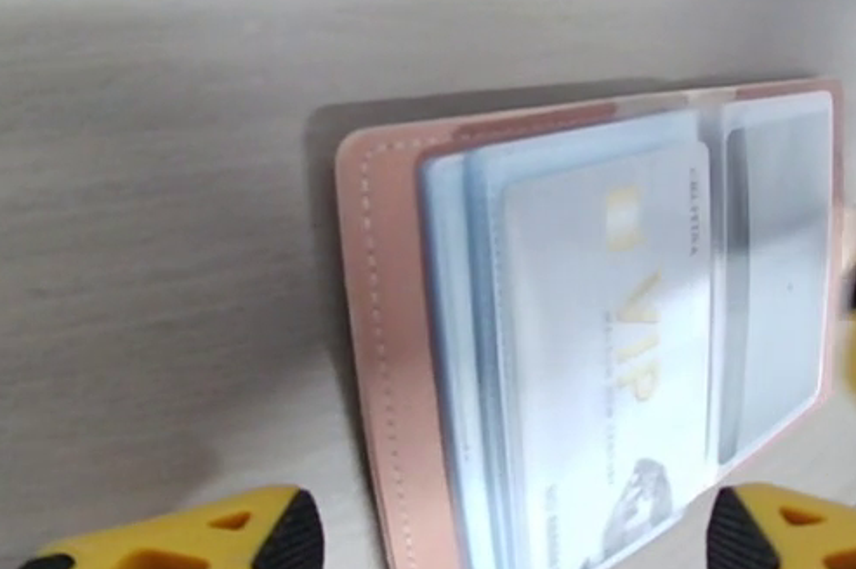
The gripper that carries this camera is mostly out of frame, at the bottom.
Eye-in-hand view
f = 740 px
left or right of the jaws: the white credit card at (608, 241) Right
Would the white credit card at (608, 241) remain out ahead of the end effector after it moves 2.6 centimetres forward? Yes
